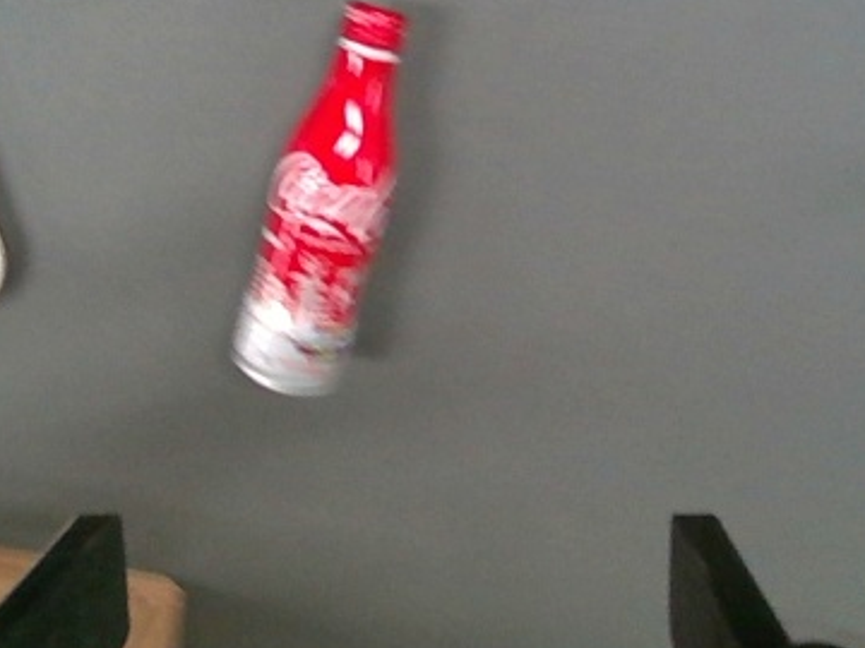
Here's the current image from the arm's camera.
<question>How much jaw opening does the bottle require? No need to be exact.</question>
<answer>2 inches</answer>
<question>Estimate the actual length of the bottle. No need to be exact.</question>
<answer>7 inches</answer>
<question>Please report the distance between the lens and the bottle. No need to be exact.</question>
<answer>16 inches</answer>
